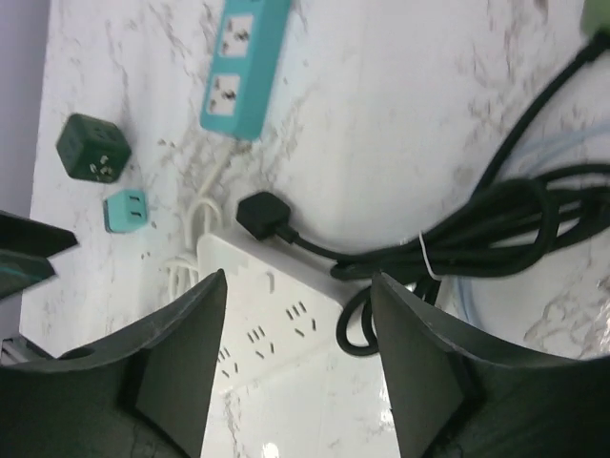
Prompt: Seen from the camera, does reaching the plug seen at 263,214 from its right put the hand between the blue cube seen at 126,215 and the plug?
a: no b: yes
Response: a: no

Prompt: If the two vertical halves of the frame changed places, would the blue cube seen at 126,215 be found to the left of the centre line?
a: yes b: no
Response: b: no

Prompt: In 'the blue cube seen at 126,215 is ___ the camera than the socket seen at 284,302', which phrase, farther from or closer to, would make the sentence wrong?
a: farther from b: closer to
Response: b: closer to

